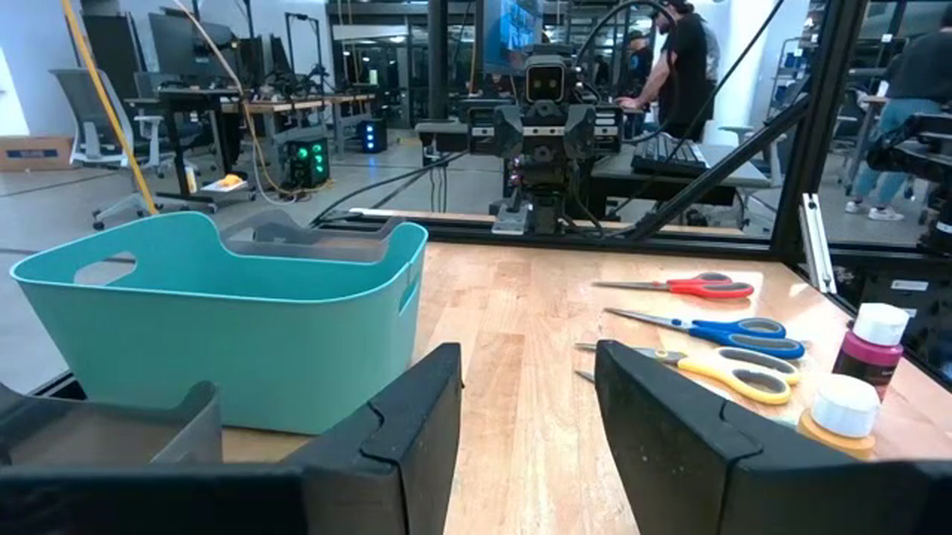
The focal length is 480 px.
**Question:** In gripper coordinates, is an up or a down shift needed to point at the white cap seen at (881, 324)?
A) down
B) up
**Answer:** A

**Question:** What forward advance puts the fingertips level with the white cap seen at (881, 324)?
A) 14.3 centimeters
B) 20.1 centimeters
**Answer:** B

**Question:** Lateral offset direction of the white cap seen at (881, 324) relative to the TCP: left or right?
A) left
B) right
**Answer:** B

